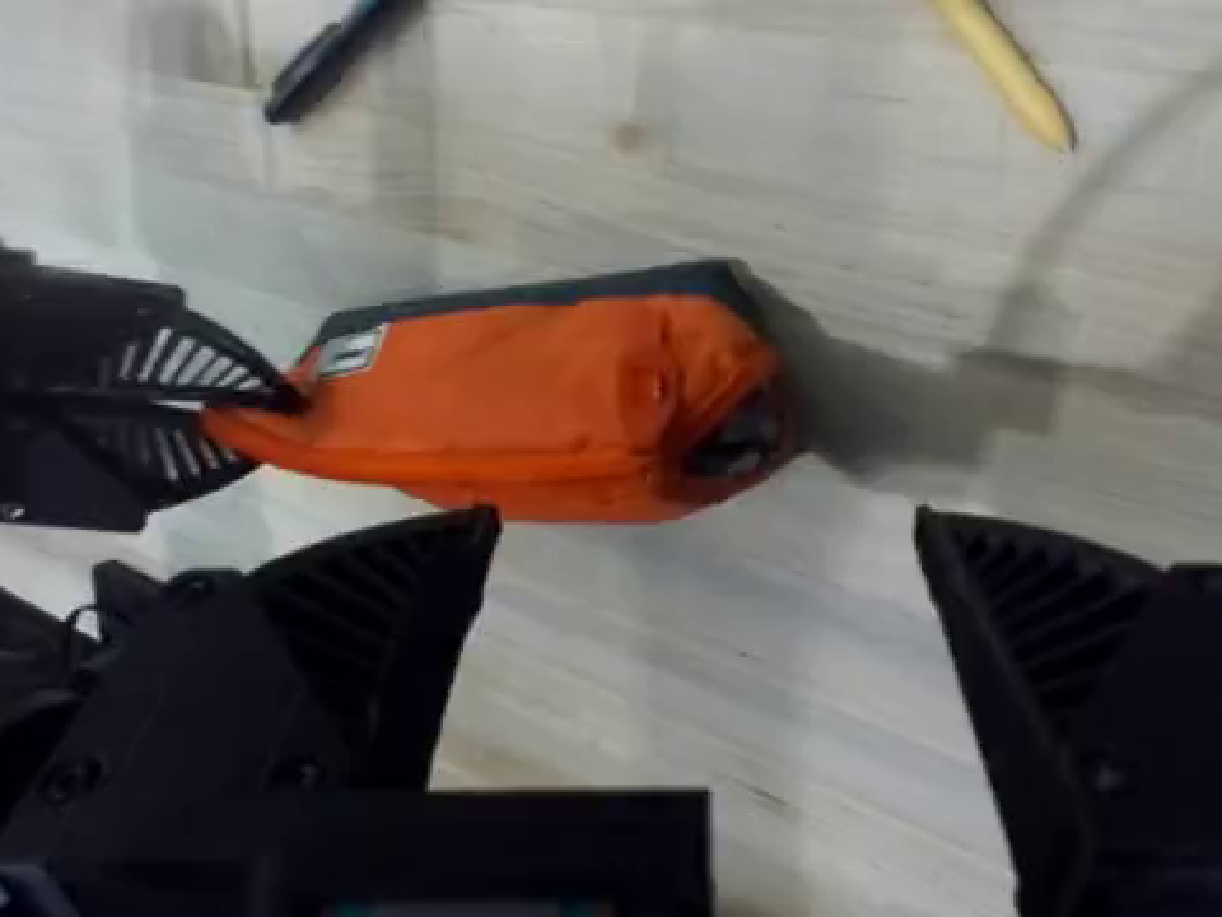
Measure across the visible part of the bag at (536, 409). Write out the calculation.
Real size ≈ 19.4 cm
Opposite edges: (235, 449), (778, 378)
Apparent size = √((778 - 235)² + (449 - 378)²) = 548 px
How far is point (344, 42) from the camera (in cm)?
37.6
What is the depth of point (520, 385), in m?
0.298
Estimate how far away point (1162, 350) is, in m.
0.277
